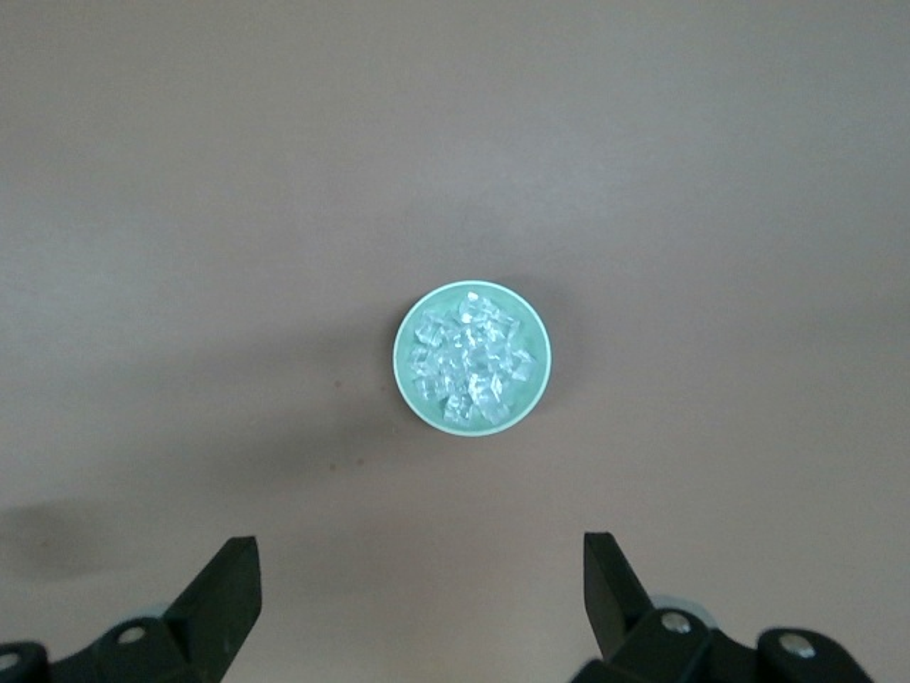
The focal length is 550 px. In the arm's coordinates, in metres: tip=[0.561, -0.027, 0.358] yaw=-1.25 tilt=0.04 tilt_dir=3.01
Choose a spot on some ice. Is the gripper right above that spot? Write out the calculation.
Ice: at (469, 362)
Spot straight below the gripper: (448, 356)
Offset right in the image ≈ 0.020 m
Offset up in the image ≈ -0.004 m
Image right, in the arm's axes = (cos(yaw), sin(yaw)) = (cos(-1.25), sin(-1.25)) = (0.315, -0.949)
Image up, in the arm's axes = (-sin(yaw), cos(yaw)) = (0.949, 0.315)
Move = offset right * image right + offset up * image up = 0.020 * (0.315, -0.949) + (-0.004) * (0.949, 0.315) = (0.003, -0.020) m
Goal = tip + move = (0.561, -0.027) + (0.003, -0.020) = (0.564, -0.047) m
Length of the move = sqrt(0.003^2 + (-0.020)^2) = 0.02022 m
Lined up (within 0.02 m)? 0.02022 >= 0.02, so no
